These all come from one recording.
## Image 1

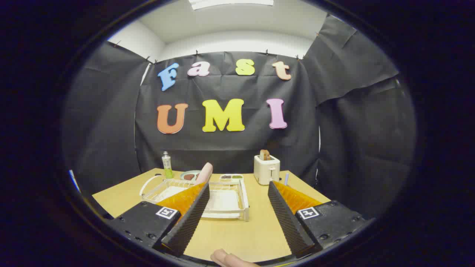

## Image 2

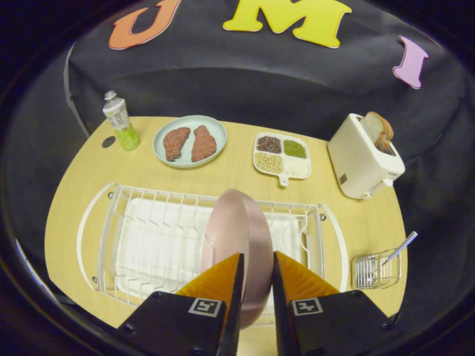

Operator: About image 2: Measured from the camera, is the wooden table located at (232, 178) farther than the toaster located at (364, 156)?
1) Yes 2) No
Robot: 1
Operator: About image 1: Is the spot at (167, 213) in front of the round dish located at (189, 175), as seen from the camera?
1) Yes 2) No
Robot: 1
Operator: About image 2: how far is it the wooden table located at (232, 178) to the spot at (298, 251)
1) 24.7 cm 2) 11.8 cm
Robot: 1
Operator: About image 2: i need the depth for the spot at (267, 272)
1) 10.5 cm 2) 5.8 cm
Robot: 1
